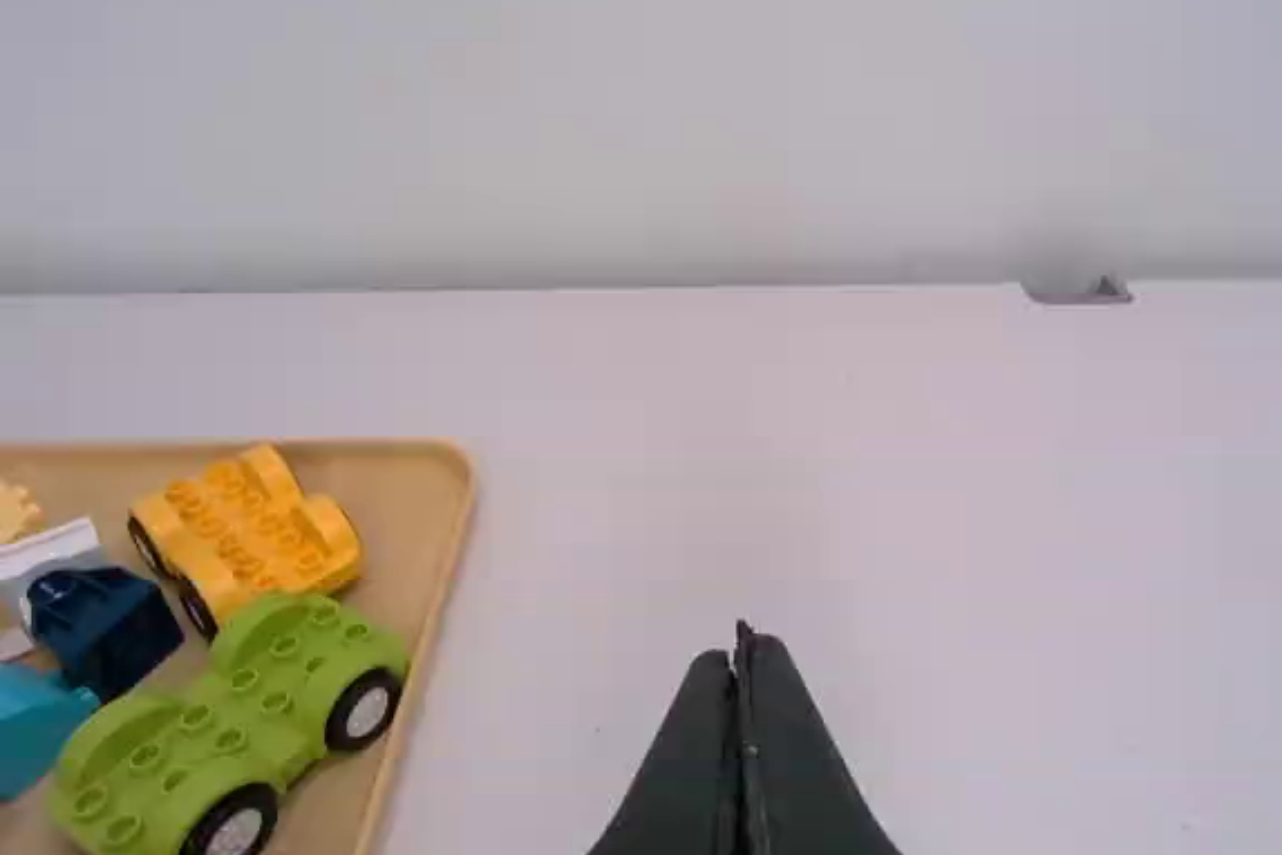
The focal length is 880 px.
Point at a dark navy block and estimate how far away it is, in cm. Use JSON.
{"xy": [101, 630], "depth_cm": 28.8}
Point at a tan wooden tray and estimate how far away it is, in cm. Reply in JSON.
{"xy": [408, 502], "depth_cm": 38.7}
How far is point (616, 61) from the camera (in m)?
0.522
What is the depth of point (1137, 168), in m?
0.573
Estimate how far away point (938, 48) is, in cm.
52.5
